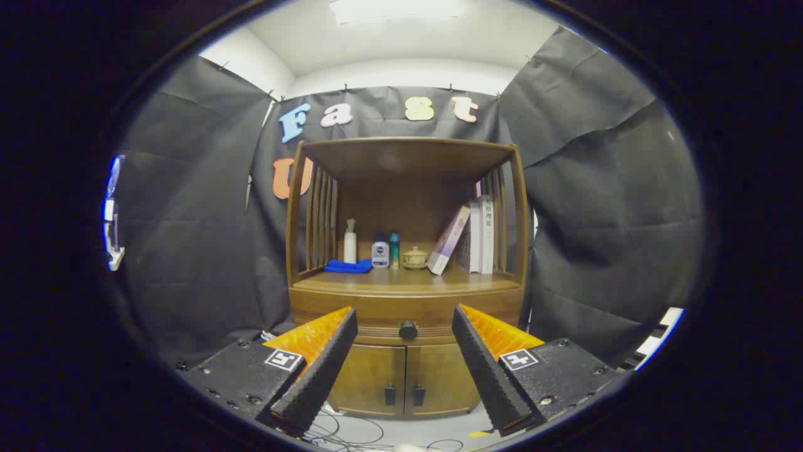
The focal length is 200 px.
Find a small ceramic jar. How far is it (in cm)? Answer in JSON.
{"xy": [414, 262], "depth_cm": 73.4}
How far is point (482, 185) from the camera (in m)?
0.713
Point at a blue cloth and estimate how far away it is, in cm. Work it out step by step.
Location: (335, 265)
Opposite edges: (325, 266), (371, 266)
Size in pixels = 371 - 325 = 46 px
Actual size ≈ 15.6 cm
Depth = focal length * actual size / size in pixels = 200 * 15.6 / 46 = 67.8 cm
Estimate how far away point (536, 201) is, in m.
0.979
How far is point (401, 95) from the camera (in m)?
1.284
